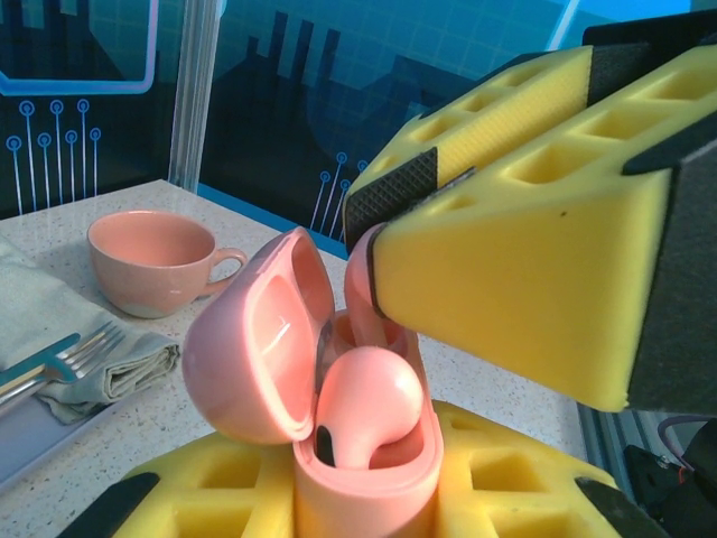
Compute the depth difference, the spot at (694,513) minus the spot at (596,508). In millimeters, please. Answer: 298
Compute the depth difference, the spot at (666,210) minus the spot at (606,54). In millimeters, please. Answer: -42
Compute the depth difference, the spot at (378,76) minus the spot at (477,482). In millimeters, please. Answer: 551
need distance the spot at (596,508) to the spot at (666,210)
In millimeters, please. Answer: 42
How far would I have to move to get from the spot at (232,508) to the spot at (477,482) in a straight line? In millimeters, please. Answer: 41
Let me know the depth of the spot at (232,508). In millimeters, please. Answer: 63
